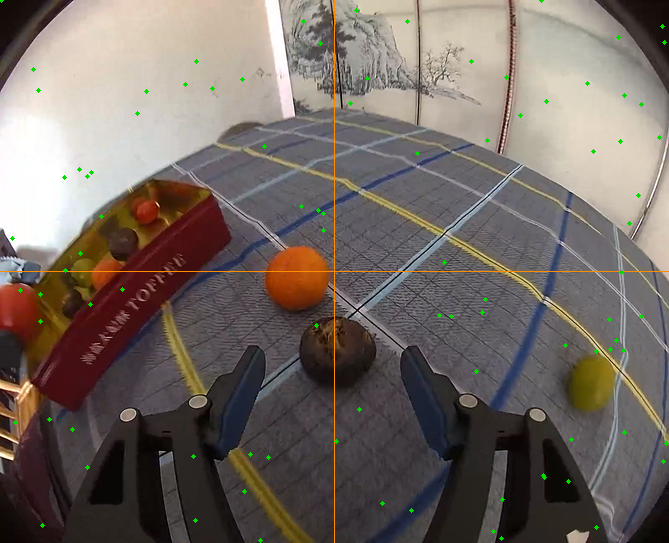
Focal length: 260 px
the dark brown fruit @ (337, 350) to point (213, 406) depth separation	5.4 cm
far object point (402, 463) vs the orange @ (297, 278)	The orange @ (297, 278)
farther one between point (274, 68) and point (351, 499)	Point (274, 68)
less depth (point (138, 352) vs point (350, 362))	Point (350, 362)
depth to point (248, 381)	8.4 cm
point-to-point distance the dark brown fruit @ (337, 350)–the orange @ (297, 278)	5.2 cm
